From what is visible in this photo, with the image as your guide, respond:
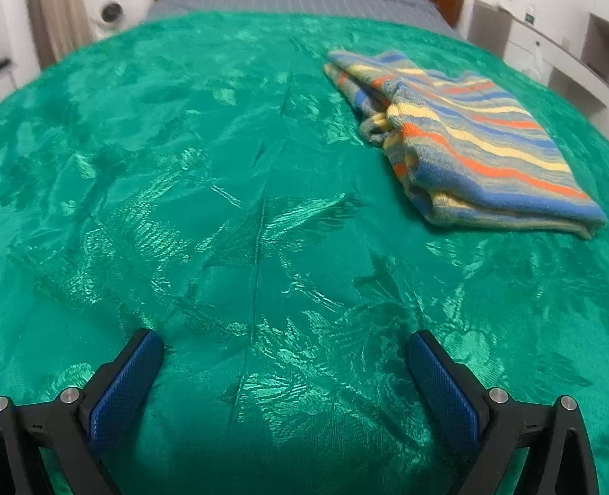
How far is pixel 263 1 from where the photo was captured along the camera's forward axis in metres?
0.883

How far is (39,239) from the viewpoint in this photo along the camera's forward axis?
0.322 feet

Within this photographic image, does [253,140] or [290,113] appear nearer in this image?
[253,140]

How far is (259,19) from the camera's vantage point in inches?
21.72

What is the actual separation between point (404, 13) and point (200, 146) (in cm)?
140.3

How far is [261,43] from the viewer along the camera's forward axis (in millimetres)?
324

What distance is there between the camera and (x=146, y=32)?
50.3 cm

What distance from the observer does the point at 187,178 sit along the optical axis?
13.3 centimetres

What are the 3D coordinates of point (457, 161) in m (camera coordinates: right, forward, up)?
(0.086, 0.140, 0.047)

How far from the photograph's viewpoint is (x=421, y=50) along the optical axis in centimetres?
41.9

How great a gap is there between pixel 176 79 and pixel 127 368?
0.255 metres

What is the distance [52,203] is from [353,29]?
63.0 cm

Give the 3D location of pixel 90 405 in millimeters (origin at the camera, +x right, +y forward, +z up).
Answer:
(-57, 54, -43)

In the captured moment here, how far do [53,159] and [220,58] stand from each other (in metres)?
0.213

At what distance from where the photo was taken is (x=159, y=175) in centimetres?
13.3

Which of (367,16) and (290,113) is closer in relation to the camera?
(290,113)

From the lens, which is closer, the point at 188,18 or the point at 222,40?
the point at 222,40

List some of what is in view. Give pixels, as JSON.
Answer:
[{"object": "green bedspread", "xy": [174, 201]}]
